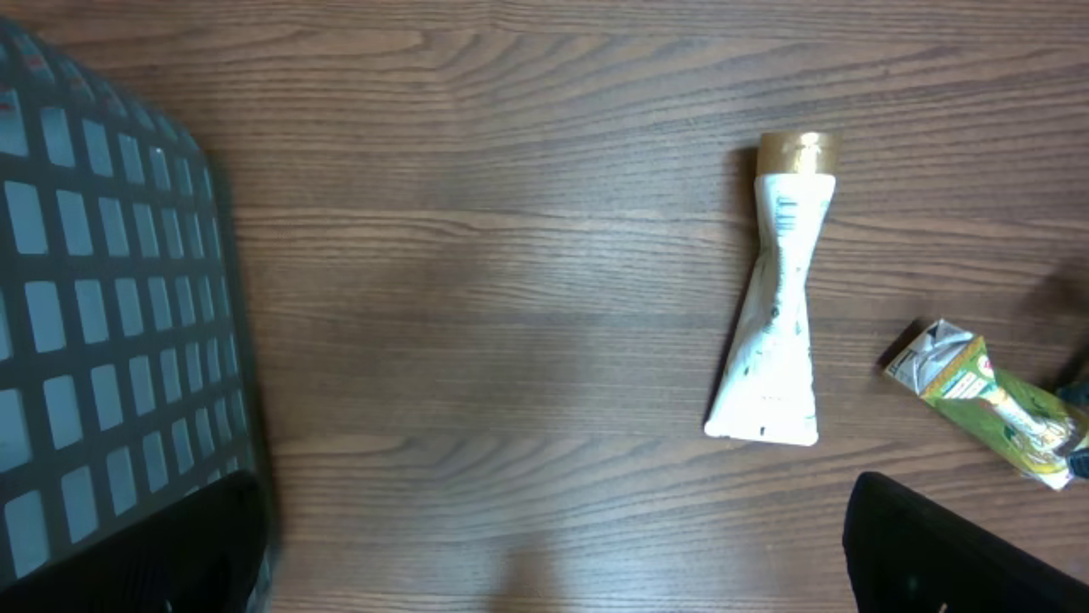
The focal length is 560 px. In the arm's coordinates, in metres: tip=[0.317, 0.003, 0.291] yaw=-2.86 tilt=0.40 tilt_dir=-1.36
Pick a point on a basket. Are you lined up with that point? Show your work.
Basket: pixel (102, 341)
Going straight down, the gripper lands at: (534, 331)
Error right in the picture ≈ -0.184 m
Error up in the picture ≈ 0.011 m
Picture right, in the arm's axes = (cos(yaw), sin(yaw)) = (cos(-2.86), sin(-2.86)) = (-0.961, -0.278)
Picture up, in the arm's axes = (-sin(yaw), cos(yaw)) = (0.278, -0.961)
Move = error right · picture right + error up · picture up = -0.184 · (-0.961, -0.278) + 0.011 · (0.278, -0.961) = (0.180, 0.041) m
Goal = tip + move = (0.317, 0.003) + (0.180, 0.041) = (0.497, 0.044) m
Length of the move = √(0.180² + 0.041²) = 0.185 m
Lined up (within 0.02 m)? 0.185 ≥ 0.02, so no
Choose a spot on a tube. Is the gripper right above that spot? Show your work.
Tube: pixel (781, 298)
Going straight down, the gripper lands at: (534, 331)
Error right in the picture ≈ 0.159 m
Error up in the picture ≈ 0.026 m
Picture right, in the arm's axes = (cos(yaw), sin(yaw)) = (cos(-2.86), sin(-2.86)) = (-0.961, -0.278)
Picture up, in the arm's axes = (-sin(yaw), cos(yaw)) = (0.278, -0.961)
Move = error right · picture right + error up · picture up = 0.159 · (-0.961, -0.278) + 0.026 · (0.278, -0.961) = (-0.146, -0.069) m
Goal = tip + move = (0.317, 0.003) + (-0.146, -0.069) = (0.171, -0.066) m
Length of the move = √((-0.146)² + (-0.069)²) = 0.161 m
Lined up (within 0.02 m)? 0.161 ≥ 0.02, so no
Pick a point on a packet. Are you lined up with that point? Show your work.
Packet: pixel (986, 390)
Going straight down, the gripper lands at: (534, 331)
Error right in the picture ≈ 0.289 m
Error up in the picture ≈ -0.031 m
Picture right, in the arm's axes = (cos(yaw), sin(yaw)) = (cos(-2.86), sin(-2.86)) = (-0.961, -0.278)
Picture up, in the arm's axes = (-sin(yaw), cos(yaw)) = (0.278, -0.961)
Move = error right · picture right + error up · picture up = 0.289 · (-0.961, -0.278) + (-0.031) · (0.278, -0.961) = (-0.286, -0.051) m
Goal = tip + move = (0.317, 0.003) + (-0.286, -0.051) = (0.031, -0.048) m
Length of the move = √((-0.286)² + (-0.051)²) = 0.291 m
Lined up (within 0.02 m)? 0.291 ≥ 0.02, so no
